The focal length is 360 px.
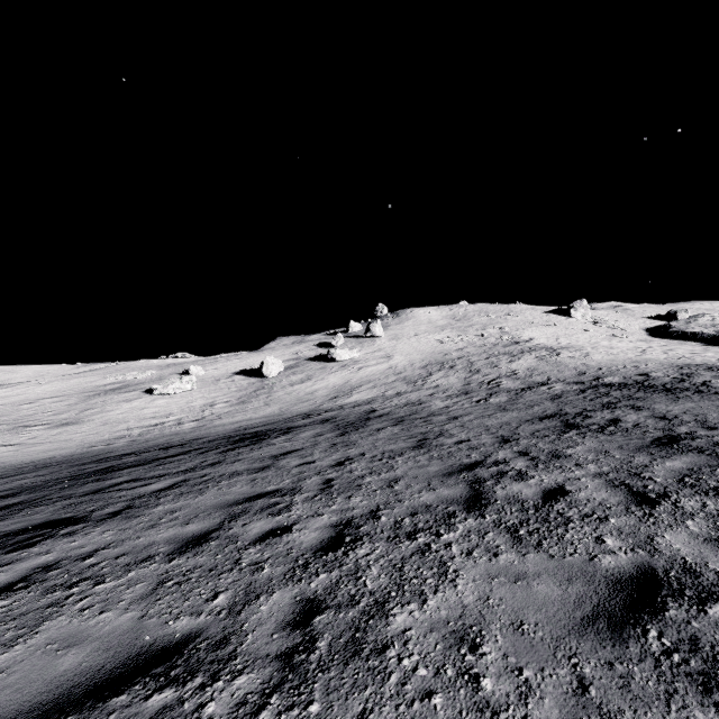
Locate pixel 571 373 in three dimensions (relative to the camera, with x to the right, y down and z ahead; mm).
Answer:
(12812, 850, 21750)

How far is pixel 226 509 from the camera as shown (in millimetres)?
6402

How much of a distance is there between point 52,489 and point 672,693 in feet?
43.4

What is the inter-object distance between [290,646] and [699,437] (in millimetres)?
8526

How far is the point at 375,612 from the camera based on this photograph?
10.3 ft

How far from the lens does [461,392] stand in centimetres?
2089

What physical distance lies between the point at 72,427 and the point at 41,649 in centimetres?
2946

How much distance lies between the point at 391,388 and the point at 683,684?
955 inches

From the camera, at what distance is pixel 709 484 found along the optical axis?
4863 mm

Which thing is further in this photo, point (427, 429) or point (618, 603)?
point (427, 429)

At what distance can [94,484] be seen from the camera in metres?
9.95

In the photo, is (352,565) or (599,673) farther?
(352,565)

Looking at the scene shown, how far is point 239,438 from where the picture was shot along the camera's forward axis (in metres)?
15.4

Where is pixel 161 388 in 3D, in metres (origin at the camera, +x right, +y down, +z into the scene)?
(-18.12, 2.62, 32.84)

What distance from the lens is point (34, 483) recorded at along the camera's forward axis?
11.3 metres

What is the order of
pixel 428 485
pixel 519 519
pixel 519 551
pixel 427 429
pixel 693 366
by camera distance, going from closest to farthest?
1. pixel 519 551
2. pixel 519 519
3. pixel 428 485
4. pixel 427 429
5. pixel 693 366

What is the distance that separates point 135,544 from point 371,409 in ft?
48.2

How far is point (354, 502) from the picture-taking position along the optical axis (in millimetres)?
5949

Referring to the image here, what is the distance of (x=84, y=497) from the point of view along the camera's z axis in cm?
863

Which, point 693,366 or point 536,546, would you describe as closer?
point 536,546

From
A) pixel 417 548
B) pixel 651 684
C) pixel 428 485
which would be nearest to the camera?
pixel 651 684

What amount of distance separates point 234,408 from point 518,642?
2755 centimetres

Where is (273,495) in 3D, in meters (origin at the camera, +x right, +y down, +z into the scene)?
(-1.64, 2.60, 6.84)
